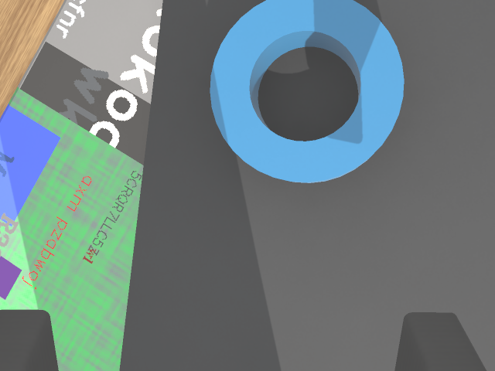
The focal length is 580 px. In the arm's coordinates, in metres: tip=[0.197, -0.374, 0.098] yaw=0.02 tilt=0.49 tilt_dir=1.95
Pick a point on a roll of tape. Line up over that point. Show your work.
Roll of tape: at (284, 35)
Where the gripper would land: (270, 288)
Error right in the image: about 0.006 m
Error up in the image: about 0.077 m
Image right, in the arm's axes = (cos(yaw), sin(yaw)) = (cos(0.02), sin(0.02)) = (1.000, 0.020)
Image up, in the arm's axes = (-sin(yaw), cos(yaw)) = (-0.020, 1.000)
Move = error right * image right + error up * image up = 0.006 * (1.000, 0.020) + 0.077 * (-0.020, 1.000) = (0.004, 0.077) m
Target = tip + move = (0.197, -0.374) + (0.004, 0.077) = (0.201, -0.297) m
Distance to move = sqrt(0.004^2 + 0.077^2) = 0.077 m
Lined up already (within 0.02 m)? 0.077 >= 0.02, so no
